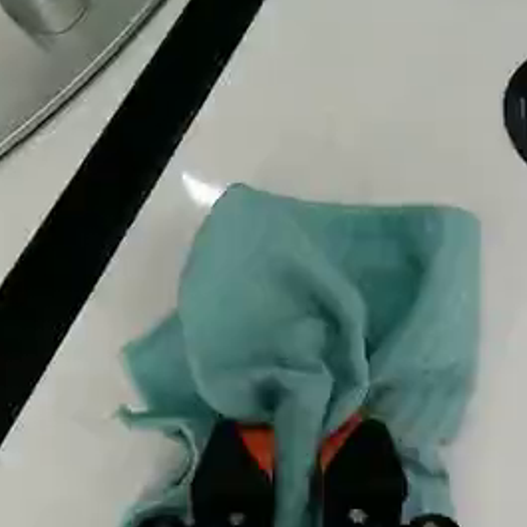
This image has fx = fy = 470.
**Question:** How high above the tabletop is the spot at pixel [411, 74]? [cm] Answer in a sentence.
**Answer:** It's 0.0 cm up.

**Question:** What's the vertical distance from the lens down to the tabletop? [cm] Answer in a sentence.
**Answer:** The camera is at 21.4 cm.

